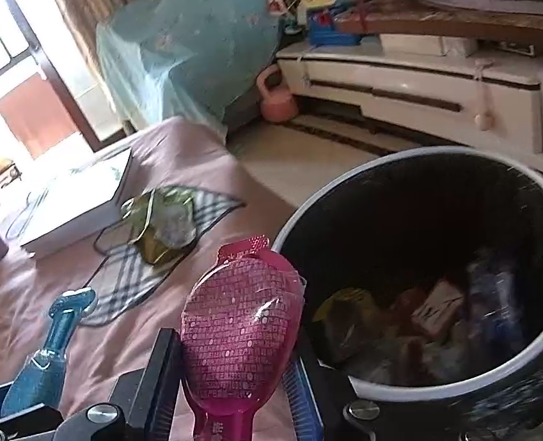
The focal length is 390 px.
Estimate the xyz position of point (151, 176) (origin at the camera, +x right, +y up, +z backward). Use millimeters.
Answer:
(-165, 63, -526)

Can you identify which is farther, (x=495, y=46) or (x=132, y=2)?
(x=132, y=2)

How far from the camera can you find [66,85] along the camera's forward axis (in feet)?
7.337

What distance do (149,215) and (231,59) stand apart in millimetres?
1424

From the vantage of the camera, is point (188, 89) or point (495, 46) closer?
point (495, 46)

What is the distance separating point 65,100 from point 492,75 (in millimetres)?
2442

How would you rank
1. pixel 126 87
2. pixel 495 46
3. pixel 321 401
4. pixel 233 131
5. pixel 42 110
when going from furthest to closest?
pixel 42 110
pixel 126 87
pixel 233 131
pixel 495 46
pixel 321 401

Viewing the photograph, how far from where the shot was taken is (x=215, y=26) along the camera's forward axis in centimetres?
159.5

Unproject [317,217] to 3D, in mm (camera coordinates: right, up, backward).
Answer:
(35, 2, -298)

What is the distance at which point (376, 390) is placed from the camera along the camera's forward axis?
0.163m

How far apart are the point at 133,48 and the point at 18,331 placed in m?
1.744

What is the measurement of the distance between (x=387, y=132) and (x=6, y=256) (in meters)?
1.249

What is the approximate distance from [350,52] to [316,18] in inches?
9.72

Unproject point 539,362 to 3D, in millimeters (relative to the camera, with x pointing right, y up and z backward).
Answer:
(123, -61, -139)

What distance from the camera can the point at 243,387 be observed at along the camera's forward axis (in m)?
0.099

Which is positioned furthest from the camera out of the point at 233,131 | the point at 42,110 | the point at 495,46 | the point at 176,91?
the point at 42,110

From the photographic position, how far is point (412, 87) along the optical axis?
42.86 inches

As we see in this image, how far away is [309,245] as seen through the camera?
0.292 metres

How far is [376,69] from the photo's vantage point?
1175 mm

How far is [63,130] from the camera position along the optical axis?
10.799 ft

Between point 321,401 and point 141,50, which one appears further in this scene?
point 141,50

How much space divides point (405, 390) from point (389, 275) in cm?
18.0

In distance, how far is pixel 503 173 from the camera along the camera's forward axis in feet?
0.815
